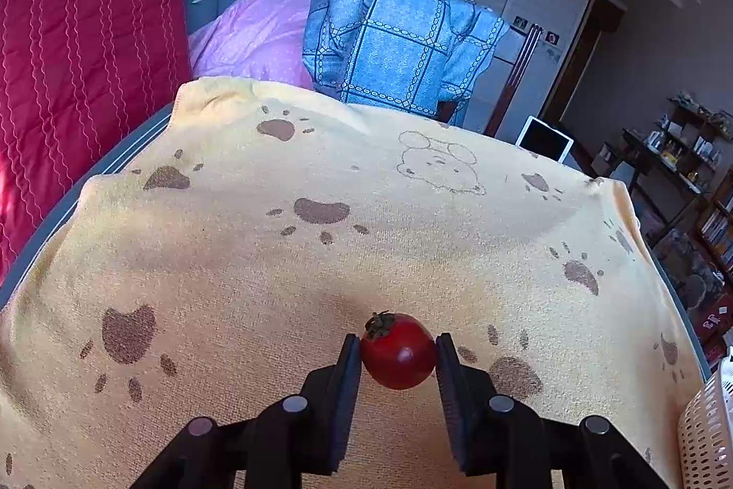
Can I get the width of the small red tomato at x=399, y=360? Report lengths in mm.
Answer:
28 mm
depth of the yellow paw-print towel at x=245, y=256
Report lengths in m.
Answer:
0.184 m
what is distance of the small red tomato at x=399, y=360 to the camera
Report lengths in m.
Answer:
0.113 m
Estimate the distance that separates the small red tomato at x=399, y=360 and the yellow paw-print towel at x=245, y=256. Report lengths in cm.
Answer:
12.5 cm
